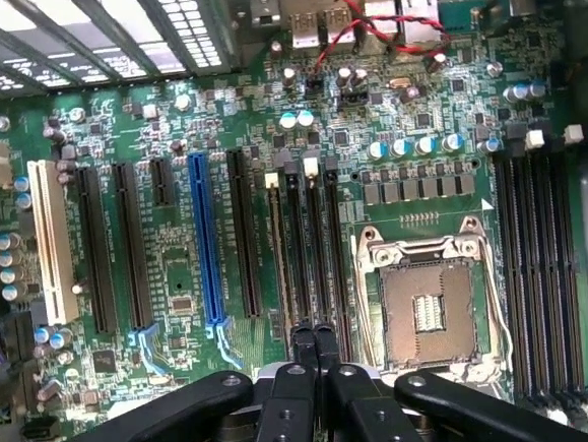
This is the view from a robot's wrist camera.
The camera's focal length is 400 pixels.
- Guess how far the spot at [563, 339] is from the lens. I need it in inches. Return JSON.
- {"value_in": 8.8}
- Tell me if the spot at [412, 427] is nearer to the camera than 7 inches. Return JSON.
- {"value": true}
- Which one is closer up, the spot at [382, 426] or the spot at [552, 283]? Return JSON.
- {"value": "spot at [382, 426]"}
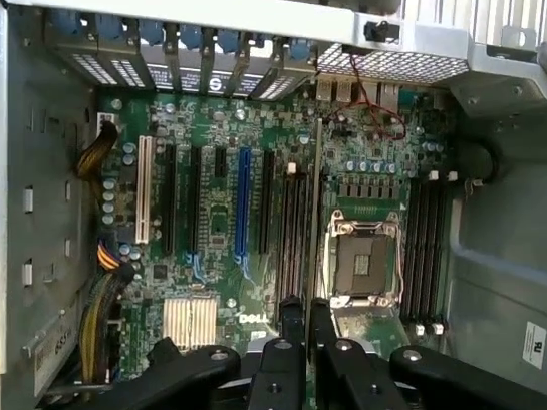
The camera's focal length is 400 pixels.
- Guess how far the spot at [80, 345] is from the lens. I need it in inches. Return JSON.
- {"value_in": 9.8}
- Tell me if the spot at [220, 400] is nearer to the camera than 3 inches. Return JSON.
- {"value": false}
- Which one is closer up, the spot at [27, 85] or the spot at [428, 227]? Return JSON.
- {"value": "spot at [27, 85]"}
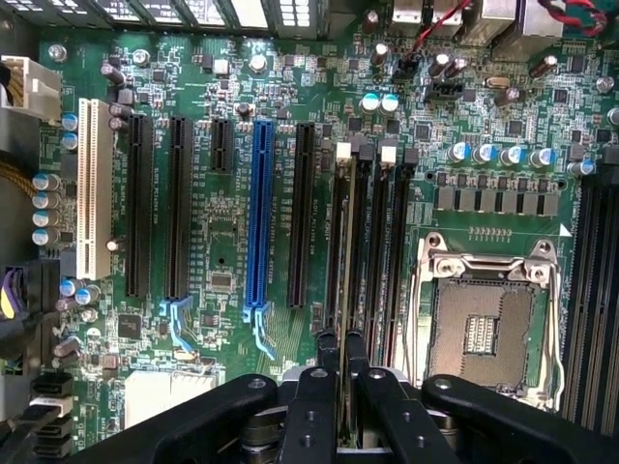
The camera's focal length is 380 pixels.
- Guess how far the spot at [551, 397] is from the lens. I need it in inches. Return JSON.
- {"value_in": 7.7}
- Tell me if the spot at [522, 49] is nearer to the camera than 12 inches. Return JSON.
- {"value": true}
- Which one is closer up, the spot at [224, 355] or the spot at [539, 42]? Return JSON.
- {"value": "spot at [539, 42]"}
